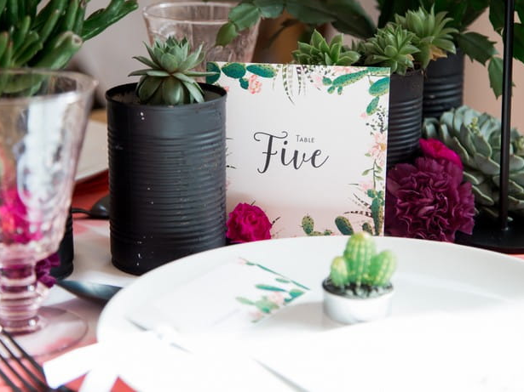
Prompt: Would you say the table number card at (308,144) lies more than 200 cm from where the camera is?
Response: nope

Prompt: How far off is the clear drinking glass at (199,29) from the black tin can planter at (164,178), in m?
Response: ~0.195 m

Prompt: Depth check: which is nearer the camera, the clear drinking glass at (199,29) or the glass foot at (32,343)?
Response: the glass foot

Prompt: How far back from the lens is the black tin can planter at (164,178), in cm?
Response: ~82.3 cm

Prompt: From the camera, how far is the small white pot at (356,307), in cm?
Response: ~72.9 cm

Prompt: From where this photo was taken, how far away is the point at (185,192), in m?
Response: ~0.828 m

